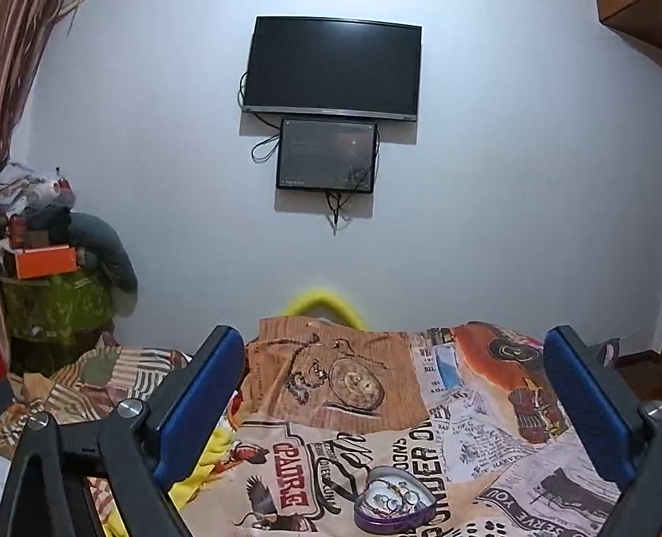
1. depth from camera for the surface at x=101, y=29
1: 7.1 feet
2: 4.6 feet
2
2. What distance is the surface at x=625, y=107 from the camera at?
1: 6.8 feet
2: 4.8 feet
2
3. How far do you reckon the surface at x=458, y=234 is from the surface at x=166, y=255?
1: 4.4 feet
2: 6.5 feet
1
